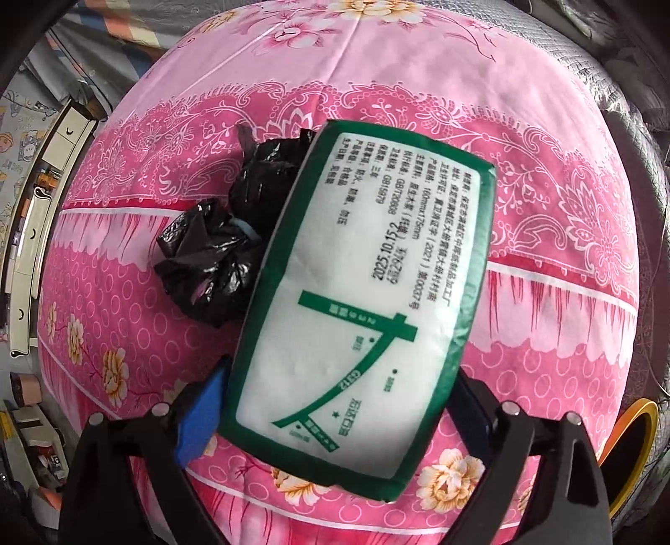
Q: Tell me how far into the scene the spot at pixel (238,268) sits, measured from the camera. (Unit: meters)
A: Approx. 0.099 meters.
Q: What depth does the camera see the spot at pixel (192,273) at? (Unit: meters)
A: Approx. 0.097 meters.
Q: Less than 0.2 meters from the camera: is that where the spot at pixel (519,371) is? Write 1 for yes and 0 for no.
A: 1
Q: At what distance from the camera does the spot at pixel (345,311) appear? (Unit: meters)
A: Approx. 0.080 meters.
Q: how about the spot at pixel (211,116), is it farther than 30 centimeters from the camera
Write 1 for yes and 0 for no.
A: 0
